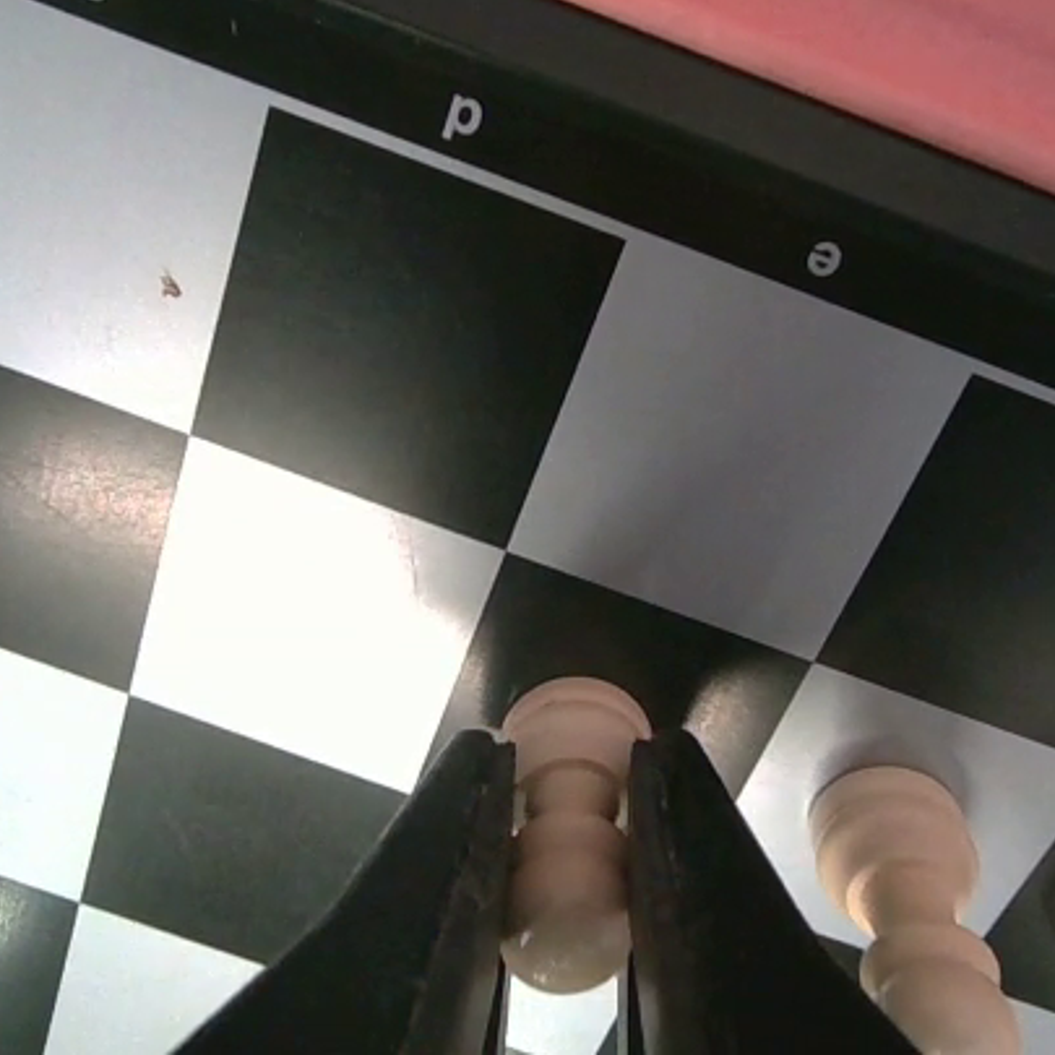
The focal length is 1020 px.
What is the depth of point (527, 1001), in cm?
11.8
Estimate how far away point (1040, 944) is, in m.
0.11
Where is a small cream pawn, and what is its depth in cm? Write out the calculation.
Position in the image: (574, 730)
Endpoints: (576, 678), (576, 991)
Size in pixels = 991 − 678 = 313 px
Actual size ≈ 2.8 cm
Distance = focal length × actual size / size in pixels = 1020 × 2.8 / 313 = 9.1 cm
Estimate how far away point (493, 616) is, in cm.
9.9
